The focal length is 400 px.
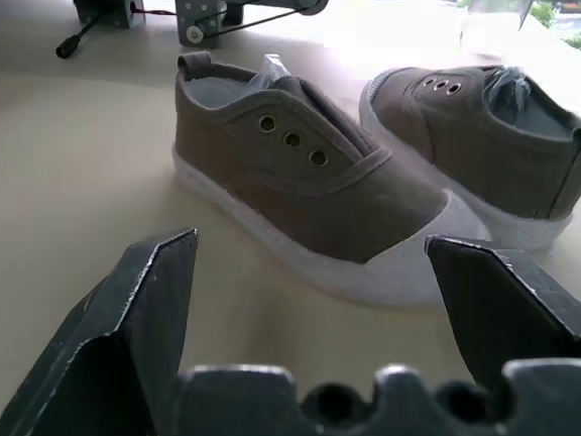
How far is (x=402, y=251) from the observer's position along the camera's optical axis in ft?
0.502

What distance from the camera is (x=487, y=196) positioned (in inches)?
7.98

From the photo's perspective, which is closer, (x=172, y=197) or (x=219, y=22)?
(x=172, y=197)

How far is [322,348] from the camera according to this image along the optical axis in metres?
0.136

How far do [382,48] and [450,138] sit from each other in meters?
0.256

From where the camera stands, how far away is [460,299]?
8.8 centimetres

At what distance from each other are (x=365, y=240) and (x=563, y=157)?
0.102 metres

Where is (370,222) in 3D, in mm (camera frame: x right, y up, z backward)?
(31, -2, -154)

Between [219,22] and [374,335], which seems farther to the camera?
[219,22]

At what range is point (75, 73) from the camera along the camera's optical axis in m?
0.297

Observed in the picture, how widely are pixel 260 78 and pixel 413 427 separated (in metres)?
0.157

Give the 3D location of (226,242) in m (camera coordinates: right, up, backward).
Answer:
(-0.028, -0.011, -0.175)

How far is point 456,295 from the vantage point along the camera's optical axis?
0.090 metres

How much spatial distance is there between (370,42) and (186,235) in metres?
0.411

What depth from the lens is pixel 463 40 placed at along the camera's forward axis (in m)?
0.482

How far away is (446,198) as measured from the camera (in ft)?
0.552

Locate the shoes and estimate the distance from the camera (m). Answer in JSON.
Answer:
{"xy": [306, 175], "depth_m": 0.158}

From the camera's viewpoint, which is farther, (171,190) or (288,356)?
(171,190)
